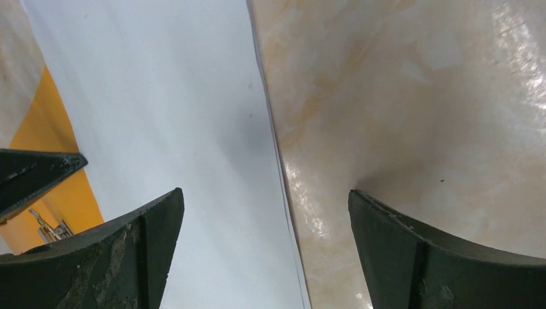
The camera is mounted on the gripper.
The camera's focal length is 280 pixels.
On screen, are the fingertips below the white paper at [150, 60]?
yes
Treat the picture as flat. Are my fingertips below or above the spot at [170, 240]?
above
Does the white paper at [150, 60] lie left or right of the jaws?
left
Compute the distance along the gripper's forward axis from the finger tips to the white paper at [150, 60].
3.5 in
